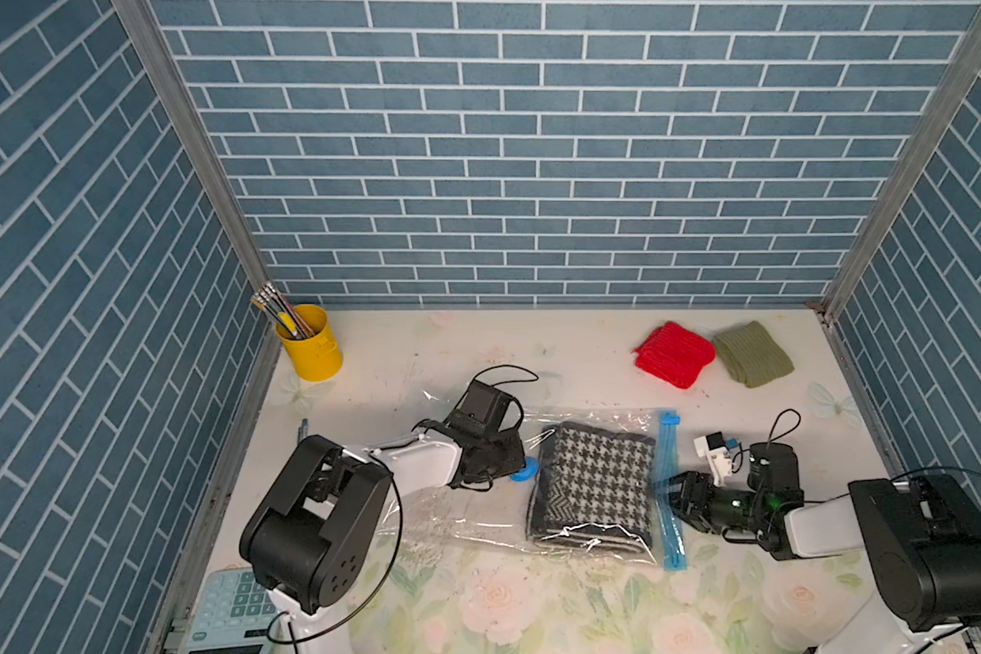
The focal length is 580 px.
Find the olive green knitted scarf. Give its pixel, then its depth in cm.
(749, 351), 110.1 cm
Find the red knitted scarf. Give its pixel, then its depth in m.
(675, 355), 1.101 m
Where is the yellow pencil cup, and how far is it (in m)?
(317, 358), 1.055 m
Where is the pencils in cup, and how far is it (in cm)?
(271, 299), 102.1 cm
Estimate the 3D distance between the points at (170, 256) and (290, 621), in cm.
64.6
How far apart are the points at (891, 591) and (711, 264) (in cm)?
78.3
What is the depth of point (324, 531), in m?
0.498
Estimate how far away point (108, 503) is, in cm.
76.9
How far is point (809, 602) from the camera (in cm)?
85.7
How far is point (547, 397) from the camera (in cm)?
108.7
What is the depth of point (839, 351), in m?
1.230
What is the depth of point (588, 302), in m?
1.260
